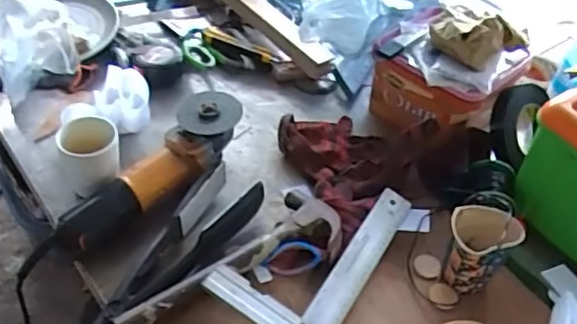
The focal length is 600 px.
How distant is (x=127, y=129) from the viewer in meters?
0.828

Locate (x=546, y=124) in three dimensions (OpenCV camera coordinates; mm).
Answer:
(312, -45, 730)

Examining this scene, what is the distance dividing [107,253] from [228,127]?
21.7 centimetres

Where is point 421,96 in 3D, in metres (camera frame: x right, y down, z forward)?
(0.194, -0.096, 0.883)

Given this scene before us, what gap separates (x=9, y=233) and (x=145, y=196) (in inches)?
39.10

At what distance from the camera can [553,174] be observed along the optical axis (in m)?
0.761

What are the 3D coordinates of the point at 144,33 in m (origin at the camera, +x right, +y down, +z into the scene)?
(-0.245, -0.219, 1.027)

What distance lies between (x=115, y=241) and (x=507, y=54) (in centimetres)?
62.0

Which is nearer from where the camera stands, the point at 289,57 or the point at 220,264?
the point at 220,264

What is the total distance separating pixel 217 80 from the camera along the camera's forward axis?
969mm

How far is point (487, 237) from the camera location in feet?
2.322

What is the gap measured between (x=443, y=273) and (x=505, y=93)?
11.83 inches

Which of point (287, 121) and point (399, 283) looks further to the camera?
point (287, 121)

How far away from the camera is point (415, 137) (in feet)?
2.593

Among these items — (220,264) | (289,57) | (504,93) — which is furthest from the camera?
(289,57)

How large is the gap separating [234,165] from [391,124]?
0.252 m

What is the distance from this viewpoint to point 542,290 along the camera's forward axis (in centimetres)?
75.1

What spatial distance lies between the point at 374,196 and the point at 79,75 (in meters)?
0.485

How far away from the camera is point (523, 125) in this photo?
979 millimetres

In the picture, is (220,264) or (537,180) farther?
(537,180)

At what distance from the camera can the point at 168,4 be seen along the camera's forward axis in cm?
109.7

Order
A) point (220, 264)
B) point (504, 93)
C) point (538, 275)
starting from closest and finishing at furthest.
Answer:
1. point (220, 264)
2. point (538, 275)
3. point (504, 93)

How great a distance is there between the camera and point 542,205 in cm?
79.4
